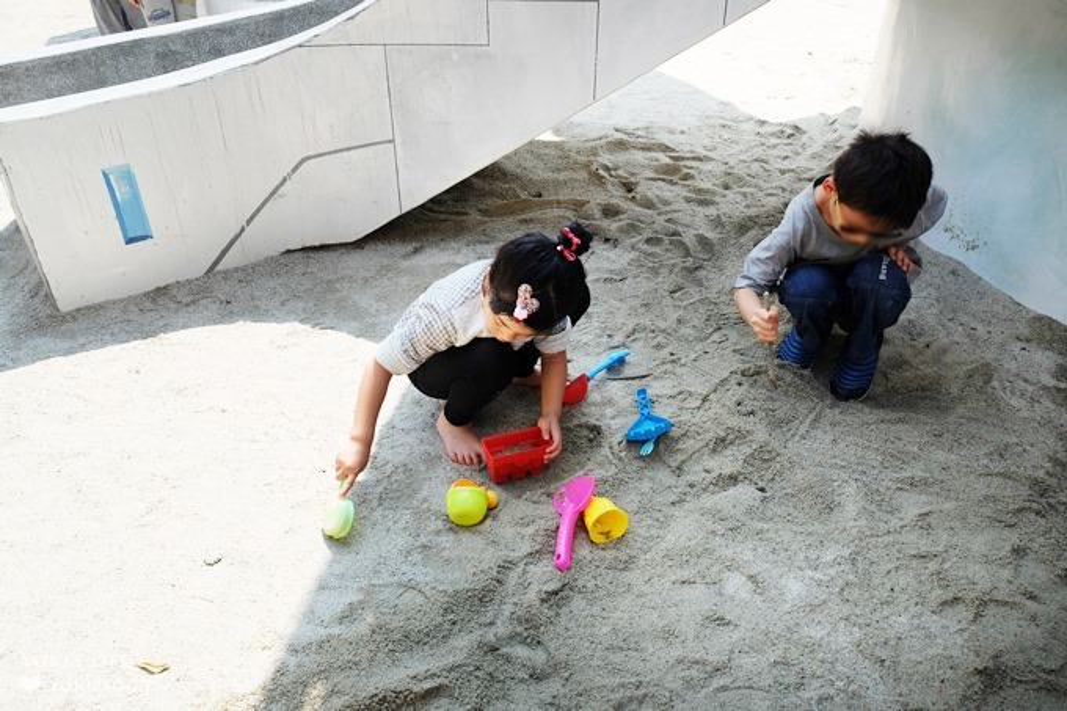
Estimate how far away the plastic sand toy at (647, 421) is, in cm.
203.3
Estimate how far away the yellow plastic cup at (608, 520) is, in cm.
177.3
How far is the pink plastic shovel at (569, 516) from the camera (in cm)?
181.0
